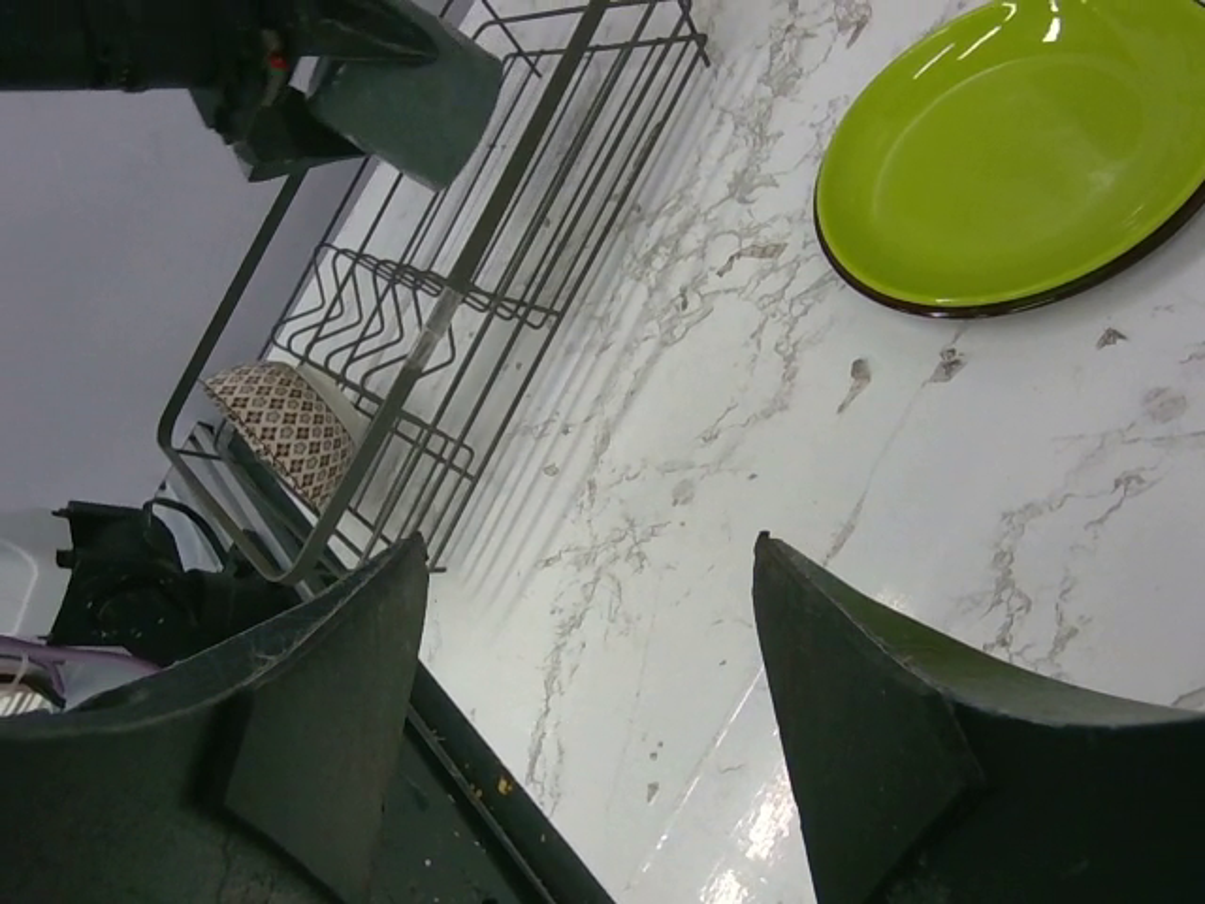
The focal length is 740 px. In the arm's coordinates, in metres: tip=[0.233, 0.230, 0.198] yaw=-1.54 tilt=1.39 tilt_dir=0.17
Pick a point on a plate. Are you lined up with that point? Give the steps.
Plate: pixel (1019, 159)
Going straight down, the gripper lands at: (877, 684)
Gap right in the image ≈ 0.101 m
Gap up in the image ≈ 0.199 m
Image right, in the arm's axes = (cos(yaw), sin(yaw)) = (cos(-1.54), sin(-1.54)) = (0.031, -1.000)
Image up, in the arm's axes = (-sin(yaw), cos(yaw)) = (1.000, 0.031)
Move = gap right × image right + gap up × image up = 0.101 × (0.031, -1.000) + 0.199 × (1.000, 0.031) = (0.202, -0.095) m
New position = tip + move = (0.233, 0.230) + (0.202, -0.095) = (0.435, 0.135) m
Length of the move = √(0.202² + (-0.095)²) = 0.223 m
Lined up (within 0.02 m)? 0.223 ≥ 0.02, so no
